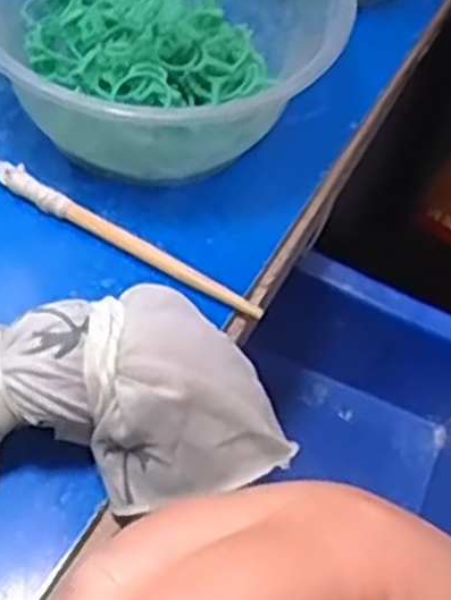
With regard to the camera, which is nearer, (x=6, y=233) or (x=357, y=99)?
(x=6, y=233)

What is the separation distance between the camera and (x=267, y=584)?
142mm

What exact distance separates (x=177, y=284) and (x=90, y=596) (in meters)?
0.170

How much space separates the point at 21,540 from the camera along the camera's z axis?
0.258m

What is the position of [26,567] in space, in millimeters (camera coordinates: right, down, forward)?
(-57, 77, 254)

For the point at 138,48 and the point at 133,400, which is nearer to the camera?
the point at 133,400

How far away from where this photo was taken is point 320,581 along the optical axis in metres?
0.146

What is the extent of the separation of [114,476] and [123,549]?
4.14 inches

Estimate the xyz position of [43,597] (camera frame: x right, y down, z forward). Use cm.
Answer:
(-5.2, 8.5, 25.1)

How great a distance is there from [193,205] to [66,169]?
0.052m

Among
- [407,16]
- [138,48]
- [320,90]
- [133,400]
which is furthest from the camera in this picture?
[407,16]

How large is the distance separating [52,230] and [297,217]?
0.092 meters

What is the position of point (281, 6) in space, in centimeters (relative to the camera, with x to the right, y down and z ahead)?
(2.1, -11.5, 34.8)

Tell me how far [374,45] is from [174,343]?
204 mm

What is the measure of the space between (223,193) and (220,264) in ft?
0.106

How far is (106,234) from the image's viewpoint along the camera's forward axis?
31.6 cm

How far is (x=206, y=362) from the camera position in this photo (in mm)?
256

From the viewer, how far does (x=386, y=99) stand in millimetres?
385

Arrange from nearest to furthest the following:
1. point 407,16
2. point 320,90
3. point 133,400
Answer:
point 133,400 < point 320,90 < point 407,16

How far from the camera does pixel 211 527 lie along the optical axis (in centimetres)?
15.8

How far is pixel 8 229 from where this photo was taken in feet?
1.034

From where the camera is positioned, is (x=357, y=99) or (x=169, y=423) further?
(x=357, y=99)

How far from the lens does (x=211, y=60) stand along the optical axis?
320 millimetres
